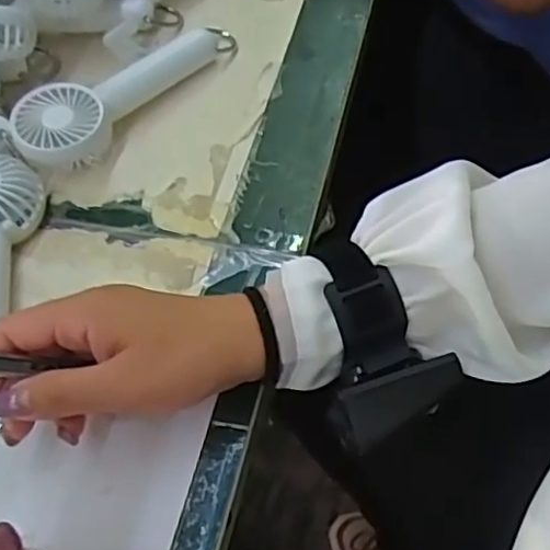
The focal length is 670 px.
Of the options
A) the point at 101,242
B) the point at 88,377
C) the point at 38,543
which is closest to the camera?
the point at 88,377

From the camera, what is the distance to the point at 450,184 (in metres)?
0.331

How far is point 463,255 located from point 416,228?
0.029 meters

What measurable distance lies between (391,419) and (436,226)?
97 millimetres

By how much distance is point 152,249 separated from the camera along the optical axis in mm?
414

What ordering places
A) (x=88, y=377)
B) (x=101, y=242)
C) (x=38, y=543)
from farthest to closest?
(x=101, y=242)
(x=38, y=543)
(x=88, y=377)

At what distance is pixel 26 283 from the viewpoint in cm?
41.2

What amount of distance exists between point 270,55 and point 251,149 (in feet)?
0.281

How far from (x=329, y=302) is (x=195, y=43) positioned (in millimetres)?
246

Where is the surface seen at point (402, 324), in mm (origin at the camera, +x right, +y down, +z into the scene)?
(64, 24, 329)

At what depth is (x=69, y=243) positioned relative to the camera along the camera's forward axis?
1.385 ft

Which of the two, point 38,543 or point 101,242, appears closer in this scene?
point 38,543

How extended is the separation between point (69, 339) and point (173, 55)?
0.239m

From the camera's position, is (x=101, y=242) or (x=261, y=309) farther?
(x=101, y=242)

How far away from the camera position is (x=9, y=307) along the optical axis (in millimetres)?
407

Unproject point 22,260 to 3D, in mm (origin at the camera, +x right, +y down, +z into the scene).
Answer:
(-148, -10, 417)

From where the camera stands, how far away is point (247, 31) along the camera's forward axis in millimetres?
494

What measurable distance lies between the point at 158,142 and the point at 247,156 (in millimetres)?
60

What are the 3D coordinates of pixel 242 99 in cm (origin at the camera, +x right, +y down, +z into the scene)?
(-2.1, -12.2, 46.3)

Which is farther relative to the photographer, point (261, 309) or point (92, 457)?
point (92, 457)

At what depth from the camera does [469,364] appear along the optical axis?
1.172 feet

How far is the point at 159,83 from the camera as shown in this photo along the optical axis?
470 millimetres

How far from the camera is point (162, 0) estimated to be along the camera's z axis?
51.1cm
